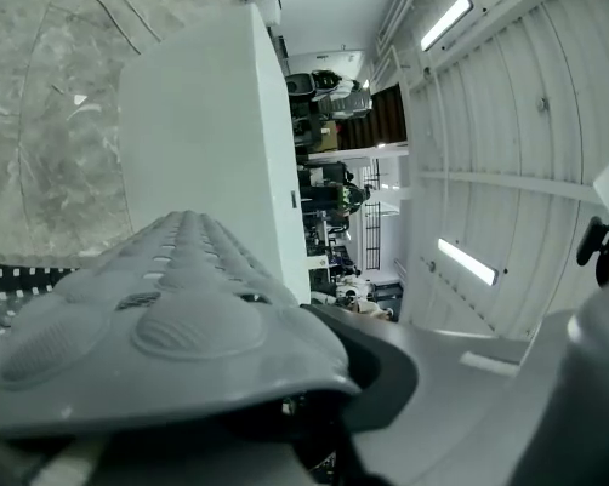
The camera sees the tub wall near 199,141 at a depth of 0.41 m.
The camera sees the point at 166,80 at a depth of 0.34 m.
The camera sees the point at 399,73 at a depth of 2.40 m.
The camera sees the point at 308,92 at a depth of 1.90 m.
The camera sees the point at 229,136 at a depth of 0.40 m.
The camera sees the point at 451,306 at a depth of 2.50 m.
